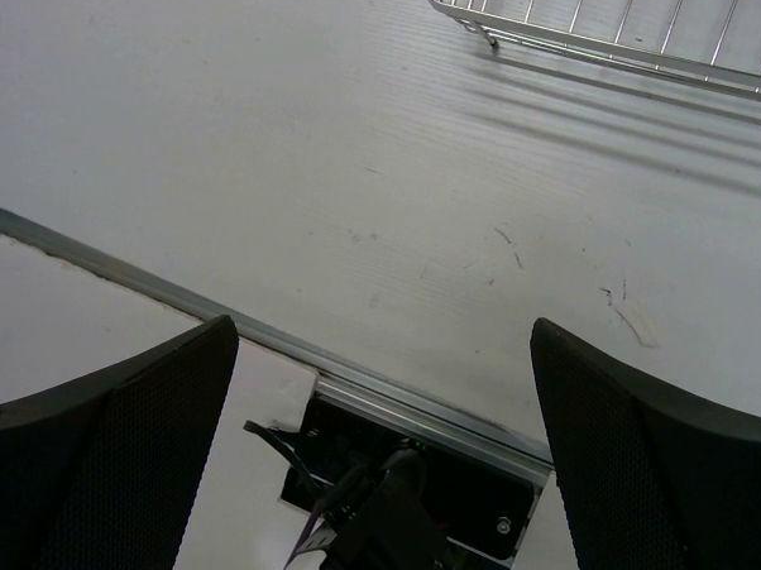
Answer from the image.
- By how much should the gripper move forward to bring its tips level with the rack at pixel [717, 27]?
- 9.8 inches.
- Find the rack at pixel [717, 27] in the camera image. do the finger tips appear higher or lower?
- Lower.
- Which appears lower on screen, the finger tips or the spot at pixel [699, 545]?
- The spot at pixel [699, 545].
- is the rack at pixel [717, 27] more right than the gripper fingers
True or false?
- True.
